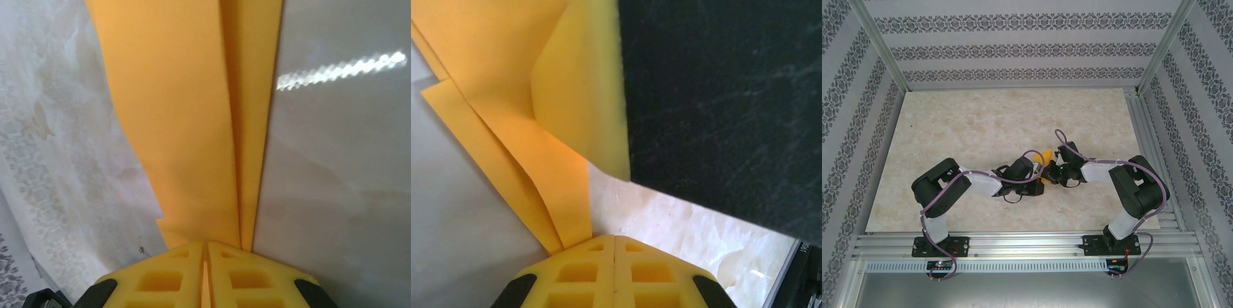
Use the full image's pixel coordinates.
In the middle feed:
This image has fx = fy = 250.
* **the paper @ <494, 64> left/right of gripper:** Left
